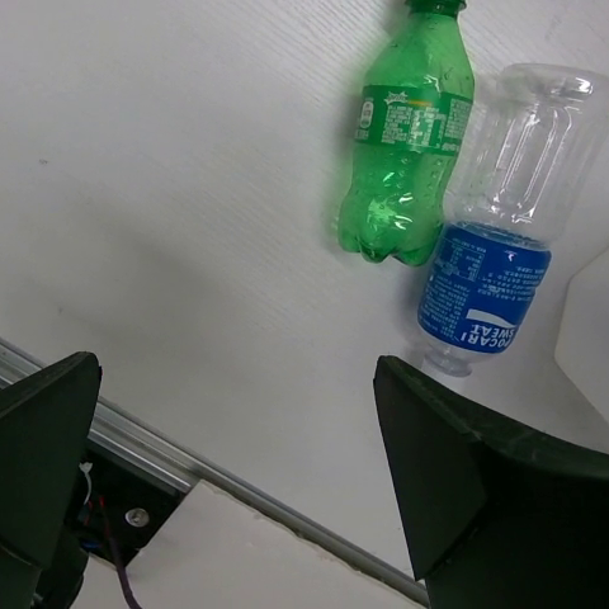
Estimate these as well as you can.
- the depth at the blue-labelled bottle near <550, 113>? Roughly is fine.
- 309 mm
- What's the end-to-end length of the blue-labelled bottle near <550, 113>? Roughly is fine.
- 188 mm
